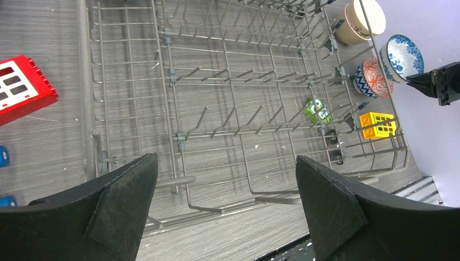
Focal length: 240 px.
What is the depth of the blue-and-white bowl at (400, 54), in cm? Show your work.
Real size ~ 9.6 cm
Edges: (390, 38), (409, 75)
Size in pixels = sqrt((409 - 390)**2 + (75 - 38)**2) = 42 px
Distance from the camera = focal length * real size / size in pixels = 240 * 9.6 / 42 = 54.9 cm
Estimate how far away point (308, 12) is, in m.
0.579
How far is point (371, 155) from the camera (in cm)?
60.0
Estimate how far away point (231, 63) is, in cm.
48.9
